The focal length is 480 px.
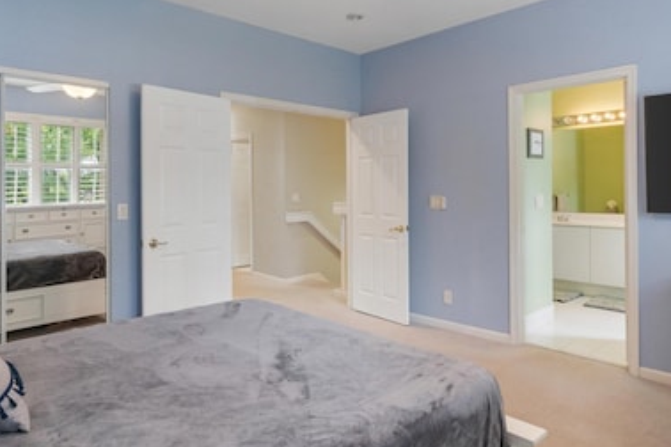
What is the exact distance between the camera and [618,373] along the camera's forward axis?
134 inches

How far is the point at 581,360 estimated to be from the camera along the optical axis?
3631 millimetres

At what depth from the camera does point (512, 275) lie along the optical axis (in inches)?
154

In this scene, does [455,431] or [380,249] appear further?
[380,249]

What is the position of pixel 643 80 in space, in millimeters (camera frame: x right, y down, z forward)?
(2043, -958, 3136)

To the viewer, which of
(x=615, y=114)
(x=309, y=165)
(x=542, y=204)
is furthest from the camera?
(x=309, y=165)

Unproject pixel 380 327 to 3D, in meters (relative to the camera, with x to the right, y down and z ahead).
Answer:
(0.42, 0.93, 4.54)

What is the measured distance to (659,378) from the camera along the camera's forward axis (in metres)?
3.25

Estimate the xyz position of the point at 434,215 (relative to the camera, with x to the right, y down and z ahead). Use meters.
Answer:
(0.91, -0.09, 4.48)

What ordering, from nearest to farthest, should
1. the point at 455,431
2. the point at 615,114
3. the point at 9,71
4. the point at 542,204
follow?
the point at 455,431 < the point at 9,71 < the point at 542,204 < the point at 615,114

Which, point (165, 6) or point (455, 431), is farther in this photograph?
point (165, 6)

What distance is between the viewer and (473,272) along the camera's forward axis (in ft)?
13.8

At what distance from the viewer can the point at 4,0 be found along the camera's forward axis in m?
2.80

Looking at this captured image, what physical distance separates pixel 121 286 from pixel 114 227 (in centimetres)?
41

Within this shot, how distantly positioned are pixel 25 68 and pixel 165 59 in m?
0.94

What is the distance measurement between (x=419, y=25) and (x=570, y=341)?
2.93m

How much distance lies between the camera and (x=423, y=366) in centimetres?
178

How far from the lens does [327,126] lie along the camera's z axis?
667 centimetres

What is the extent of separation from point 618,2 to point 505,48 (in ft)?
2.75

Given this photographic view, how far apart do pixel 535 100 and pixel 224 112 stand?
275cm

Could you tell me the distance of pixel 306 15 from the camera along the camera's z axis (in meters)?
3.77

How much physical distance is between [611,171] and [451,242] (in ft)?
8.78

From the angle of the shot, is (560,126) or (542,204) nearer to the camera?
(542,204)
